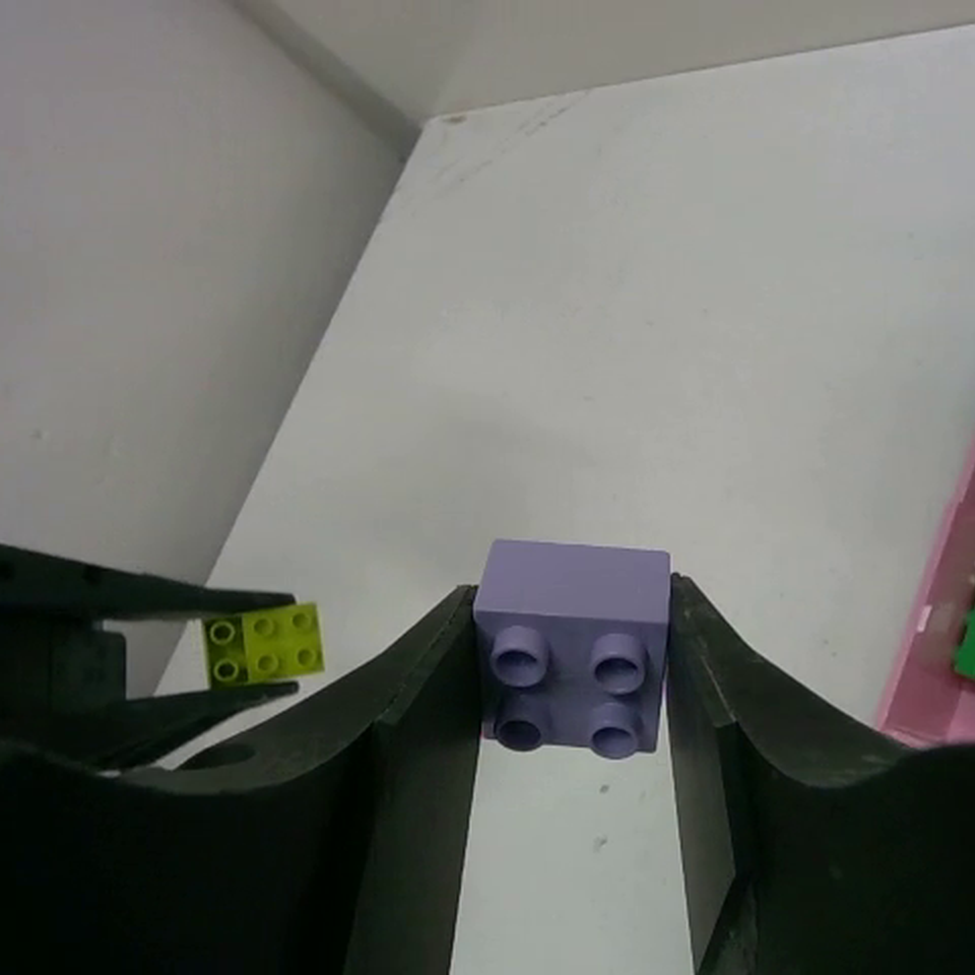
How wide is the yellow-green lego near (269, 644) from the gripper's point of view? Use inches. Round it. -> I'd estimate 1 inch.
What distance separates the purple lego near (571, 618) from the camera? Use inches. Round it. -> That's 5 inches.
